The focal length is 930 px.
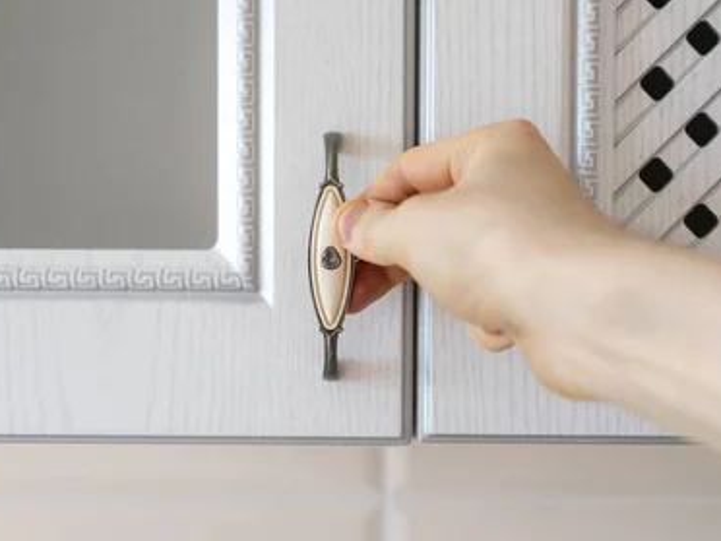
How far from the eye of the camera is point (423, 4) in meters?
0.45

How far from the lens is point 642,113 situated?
0.47m

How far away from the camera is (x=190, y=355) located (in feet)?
1.47

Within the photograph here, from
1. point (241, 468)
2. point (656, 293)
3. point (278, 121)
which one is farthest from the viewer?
point (241, 468)

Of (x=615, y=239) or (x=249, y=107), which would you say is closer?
(x=615, y=239)

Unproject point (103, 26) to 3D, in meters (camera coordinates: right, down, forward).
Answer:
(-0.13, -0.13, 0.47)

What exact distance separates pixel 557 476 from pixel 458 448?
82 millimetres

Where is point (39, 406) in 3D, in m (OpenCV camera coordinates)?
(-0.16, 0.07, 0.44)

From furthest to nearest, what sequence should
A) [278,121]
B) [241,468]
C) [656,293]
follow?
[241,468] → [278,121] → [656,293]

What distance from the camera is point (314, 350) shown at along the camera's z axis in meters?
0.46

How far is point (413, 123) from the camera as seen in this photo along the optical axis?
0.46 m

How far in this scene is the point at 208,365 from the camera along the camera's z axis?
1.48ft

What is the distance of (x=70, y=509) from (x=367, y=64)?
1.55ft

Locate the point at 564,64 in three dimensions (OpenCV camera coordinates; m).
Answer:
(0.10, -0.10, 0.46)

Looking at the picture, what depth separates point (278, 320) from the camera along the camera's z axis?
455mm

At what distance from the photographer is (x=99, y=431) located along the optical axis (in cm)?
45

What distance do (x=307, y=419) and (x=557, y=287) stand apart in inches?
5.7

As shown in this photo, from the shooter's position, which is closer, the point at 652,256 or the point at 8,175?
the point at 652,256

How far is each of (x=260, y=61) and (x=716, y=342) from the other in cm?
24

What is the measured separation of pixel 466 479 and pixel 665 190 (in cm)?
36

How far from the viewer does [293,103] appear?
0.44m

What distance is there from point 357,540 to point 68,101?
445 mm

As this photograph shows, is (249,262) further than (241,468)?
No
